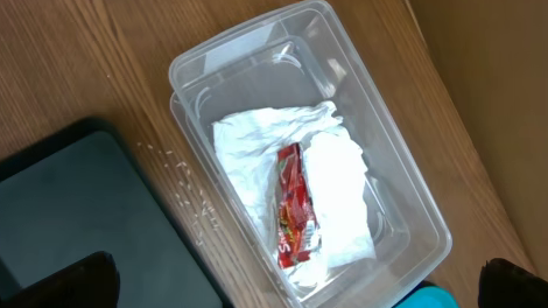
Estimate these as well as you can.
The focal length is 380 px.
- Less than 300 millimetres from the camera: is that where the surface at x=512, y=42 is?
- no
- The surface at x=343, y=286: less than 190 millimetres from camera?
- no
- Distance of the surface at x=225, y=266 from the lens? Write numbers in words.
- four hundred forty-nine millimetres
- Where along the depth axis is the surface at x=258, y=277, counting from the camera? Write numbers in words.
- four hundred fifty-eight millimetres
- The surface at x=390, y=46 vs the surface at x=447, y=247, which is nearer the lens?
- the surface at x=447, y=247
- distance camera the surface at x=486, y=61
Write numbers in words.
- four hundred seventy-six millimetres
